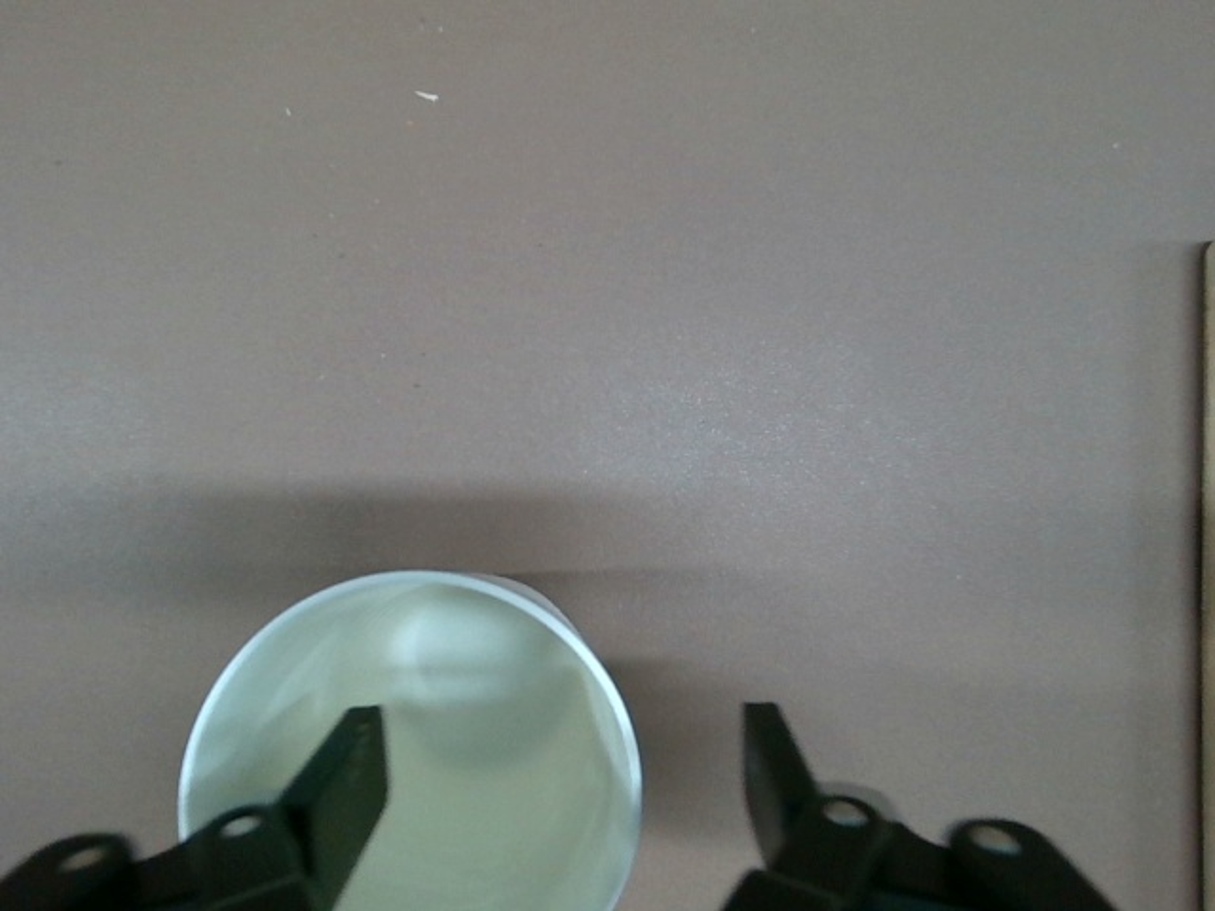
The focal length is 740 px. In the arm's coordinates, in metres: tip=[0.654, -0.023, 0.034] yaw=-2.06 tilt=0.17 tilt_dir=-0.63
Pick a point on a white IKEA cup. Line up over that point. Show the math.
White IKEA cup: at (513, 811)
Going straight down, the gripper lands at: (567, 691)
Offset right in the picture ≈ -0.013 m
Offset up in the picture ≈ -0.026 m
Picture right, in the arm's axes = (cos(yaw), sin(yaw)) = (cos(-2.06), sin(-2.06)) = (-0.470, -0.883)
Picture up, in the arm's axes = (-sin(yaw), cos(yaw)) = (0.883, -0.470)
Move = offset right * picture right + offset up * picture up = -0.013 * (-0.470, -0.883) + (-0.026) * (0.883, -0.470) = (-0.017, 0.024) m
Goal = tip + move = (0.654, -0.023) + (-0.017, 0.024) = (0.637, 0.001) m
Distance to move = sqrt((-0.017)^2 + 0.024^2) = 0.029 m
Lined up already (within 0.02 m)? 0.029 >= 0.02, so no
